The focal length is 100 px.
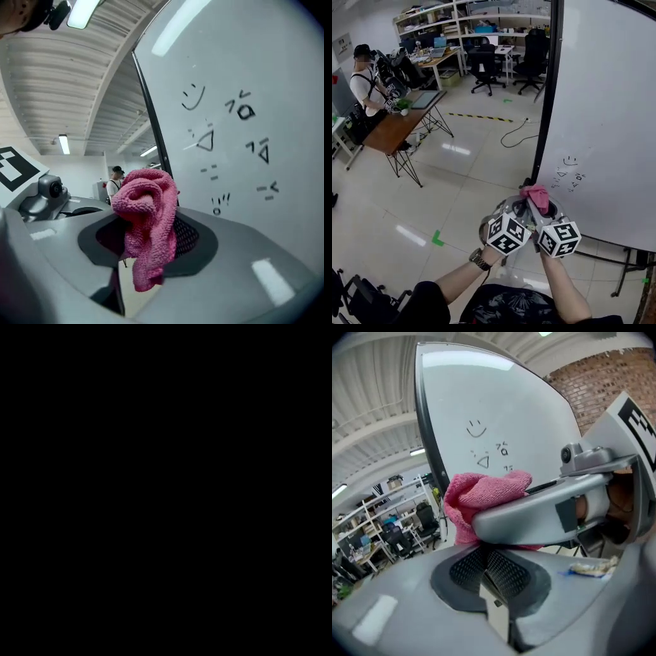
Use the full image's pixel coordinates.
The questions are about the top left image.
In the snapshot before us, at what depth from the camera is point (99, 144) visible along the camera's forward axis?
116.39 inches

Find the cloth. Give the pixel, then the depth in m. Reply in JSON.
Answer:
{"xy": [148, 221], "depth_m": 0.074}

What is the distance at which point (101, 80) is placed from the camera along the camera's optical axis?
1.052 m

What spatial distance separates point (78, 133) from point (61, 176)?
1687 mm

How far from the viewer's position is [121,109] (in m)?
1.844

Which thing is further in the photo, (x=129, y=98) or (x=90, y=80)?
(x=129, y=98)

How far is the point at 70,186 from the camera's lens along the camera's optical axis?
2325 millimetres

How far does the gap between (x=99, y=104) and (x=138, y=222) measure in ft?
6.517

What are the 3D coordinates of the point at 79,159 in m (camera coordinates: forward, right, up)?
(2.796, -3.025, 0.068)

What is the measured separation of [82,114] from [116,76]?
45.23 inches

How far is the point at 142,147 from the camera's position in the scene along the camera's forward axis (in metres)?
4.111

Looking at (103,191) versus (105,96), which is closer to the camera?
(105,96)

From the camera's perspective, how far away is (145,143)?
3771 mm

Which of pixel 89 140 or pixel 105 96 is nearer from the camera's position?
pixel 105 96

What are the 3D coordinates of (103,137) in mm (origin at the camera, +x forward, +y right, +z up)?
(2657, -1842, 778)

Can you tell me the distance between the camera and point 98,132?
7.650 ft

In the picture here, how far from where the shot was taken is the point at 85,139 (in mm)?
2129

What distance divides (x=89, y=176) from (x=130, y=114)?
265.5 cm
